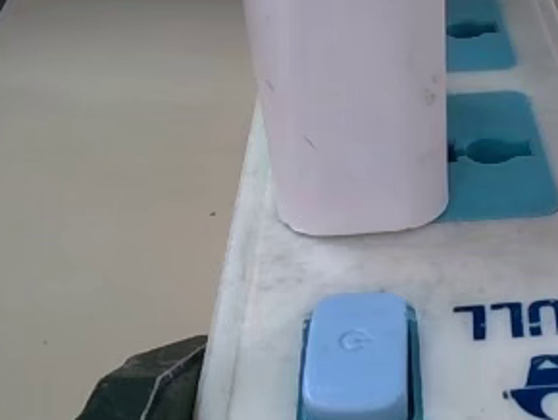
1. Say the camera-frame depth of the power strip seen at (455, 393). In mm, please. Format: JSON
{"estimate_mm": 76}
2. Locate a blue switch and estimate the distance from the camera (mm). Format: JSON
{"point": [356, 365], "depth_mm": 76}
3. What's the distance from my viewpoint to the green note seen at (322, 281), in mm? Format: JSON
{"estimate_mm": null}
